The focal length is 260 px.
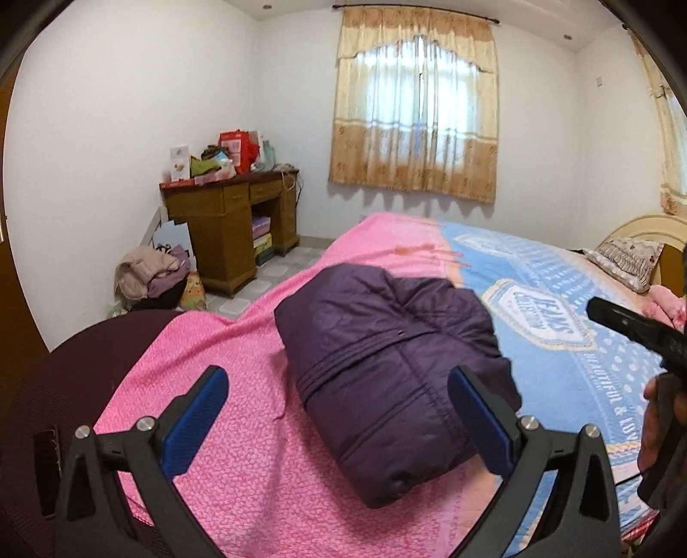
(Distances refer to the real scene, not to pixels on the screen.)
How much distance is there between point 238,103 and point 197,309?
6.270 feet

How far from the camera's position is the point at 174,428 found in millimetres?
62

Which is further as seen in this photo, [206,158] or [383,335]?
[206,158]

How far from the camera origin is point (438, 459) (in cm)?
15.7

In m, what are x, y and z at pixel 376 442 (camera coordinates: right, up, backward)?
(0.030, -0.112, -0.175)

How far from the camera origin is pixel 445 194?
6.443ft

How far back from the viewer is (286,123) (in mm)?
2061

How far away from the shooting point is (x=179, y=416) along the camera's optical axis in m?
0.068

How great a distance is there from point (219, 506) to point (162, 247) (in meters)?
1.741

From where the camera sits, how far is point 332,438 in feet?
0.662

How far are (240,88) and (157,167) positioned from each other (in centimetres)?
120.2

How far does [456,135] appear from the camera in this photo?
1.722 m

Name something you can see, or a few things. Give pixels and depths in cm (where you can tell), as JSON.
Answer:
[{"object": "curtained window", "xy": [414, 116]}, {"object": "pink cover", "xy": [241, 386], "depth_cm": 31.4}, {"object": "pillow", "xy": [627, 262]}, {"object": "wooden desk", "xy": [232, 232], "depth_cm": 154.1}, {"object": "dark purple padded jacket", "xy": [387, 369], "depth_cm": 20.9}]

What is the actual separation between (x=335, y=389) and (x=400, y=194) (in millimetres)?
2194

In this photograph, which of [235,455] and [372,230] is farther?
[372,230]

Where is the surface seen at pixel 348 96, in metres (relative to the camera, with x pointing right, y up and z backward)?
(0.100, 1.690, -1.795)

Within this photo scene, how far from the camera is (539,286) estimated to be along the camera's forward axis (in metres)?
0.661

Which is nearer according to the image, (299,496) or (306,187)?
(299,496)
